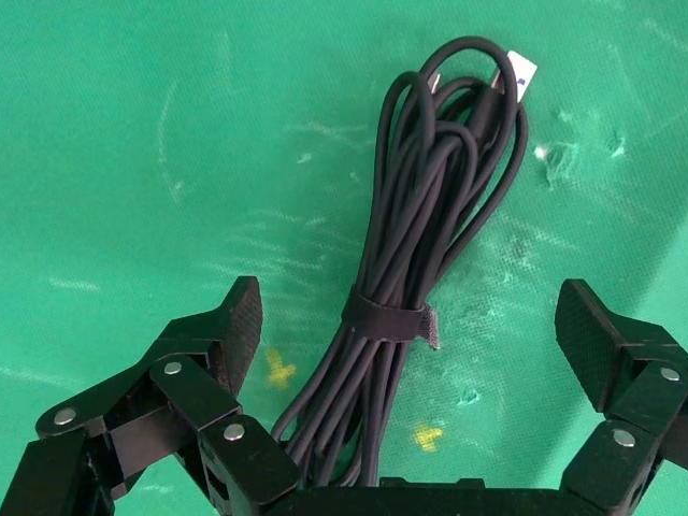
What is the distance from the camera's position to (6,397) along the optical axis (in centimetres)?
20.1

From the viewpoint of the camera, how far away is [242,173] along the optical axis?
0.175 meters

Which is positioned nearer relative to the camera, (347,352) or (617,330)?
(617,330)

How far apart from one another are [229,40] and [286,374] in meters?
0.125

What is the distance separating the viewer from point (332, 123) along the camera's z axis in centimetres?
16.8

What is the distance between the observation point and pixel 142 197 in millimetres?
181

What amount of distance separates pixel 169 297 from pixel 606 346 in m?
0.153

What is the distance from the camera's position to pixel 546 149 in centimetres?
16.1

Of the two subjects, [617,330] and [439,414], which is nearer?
[617,330]

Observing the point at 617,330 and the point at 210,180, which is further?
the point at 210,180

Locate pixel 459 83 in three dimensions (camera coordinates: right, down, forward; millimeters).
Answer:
(38, -58, 152)

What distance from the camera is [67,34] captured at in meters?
0.173

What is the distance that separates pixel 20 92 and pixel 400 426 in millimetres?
188

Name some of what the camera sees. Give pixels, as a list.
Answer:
- data cable (417,231)

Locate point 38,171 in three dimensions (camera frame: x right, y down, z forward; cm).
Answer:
(-11.3, -3.2, 18.3)

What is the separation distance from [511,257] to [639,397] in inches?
3.30

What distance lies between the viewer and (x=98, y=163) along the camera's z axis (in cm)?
18.0

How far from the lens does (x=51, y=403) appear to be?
0.657ft
